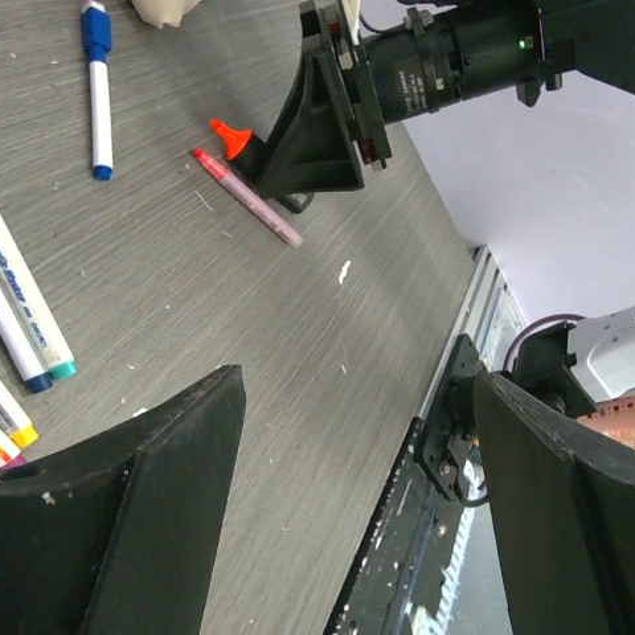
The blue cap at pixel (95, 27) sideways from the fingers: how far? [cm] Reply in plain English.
The lateral move that lines the hand up with the blue cap at pixel (95, 27) is 15.7 centimeters left.
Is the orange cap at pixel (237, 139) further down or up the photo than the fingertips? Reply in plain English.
The orange cap at pixel (237, 139) is further up in the photo.
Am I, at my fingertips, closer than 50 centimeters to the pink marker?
Yes.
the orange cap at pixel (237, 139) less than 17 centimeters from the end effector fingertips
No.
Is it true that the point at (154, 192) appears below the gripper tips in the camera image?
No.
